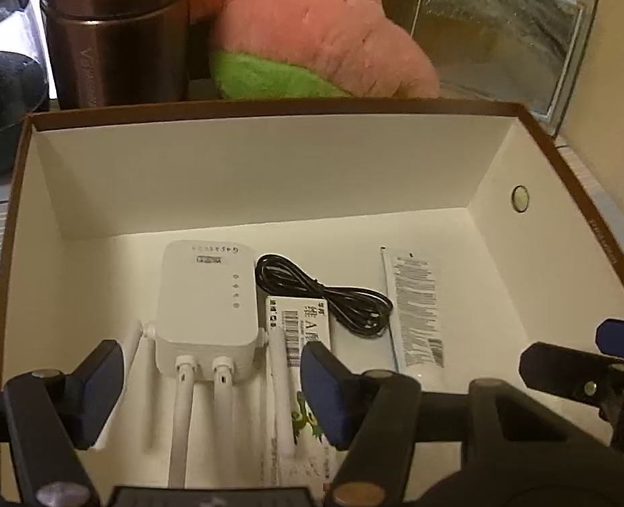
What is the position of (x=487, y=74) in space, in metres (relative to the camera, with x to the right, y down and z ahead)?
(0.195, -0.186, 0.497)

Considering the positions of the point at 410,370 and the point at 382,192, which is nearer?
the point at 410,370

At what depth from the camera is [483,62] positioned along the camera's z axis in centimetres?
49.0

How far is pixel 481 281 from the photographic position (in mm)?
393

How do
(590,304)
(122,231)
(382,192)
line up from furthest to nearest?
(382,192) → (122,231) → (590,304)

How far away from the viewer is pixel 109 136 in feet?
0.891

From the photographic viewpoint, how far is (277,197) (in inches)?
14.03

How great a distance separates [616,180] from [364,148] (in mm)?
355

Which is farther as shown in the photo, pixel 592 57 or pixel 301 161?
pixel 592 57

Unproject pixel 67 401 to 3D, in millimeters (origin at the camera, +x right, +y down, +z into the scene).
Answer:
(-52, 34, 98)

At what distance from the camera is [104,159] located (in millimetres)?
284

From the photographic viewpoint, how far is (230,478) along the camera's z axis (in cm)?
26.2

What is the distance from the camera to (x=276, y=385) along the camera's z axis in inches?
11.02

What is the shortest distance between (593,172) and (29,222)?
57.2 cm

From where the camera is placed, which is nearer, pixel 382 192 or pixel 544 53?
pixel 382 192

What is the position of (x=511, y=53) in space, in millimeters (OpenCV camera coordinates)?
(221, -205, 481)

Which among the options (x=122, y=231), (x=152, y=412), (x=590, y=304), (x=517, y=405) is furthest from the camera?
(x=122, y=231)

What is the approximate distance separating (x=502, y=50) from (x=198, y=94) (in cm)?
32.1

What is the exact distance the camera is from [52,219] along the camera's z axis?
298 mm

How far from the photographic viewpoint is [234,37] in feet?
1.205

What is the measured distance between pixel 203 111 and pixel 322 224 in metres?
0.143

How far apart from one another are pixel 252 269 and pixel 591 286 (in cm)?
22.6

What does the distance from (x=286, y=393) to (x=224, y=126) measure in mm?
159
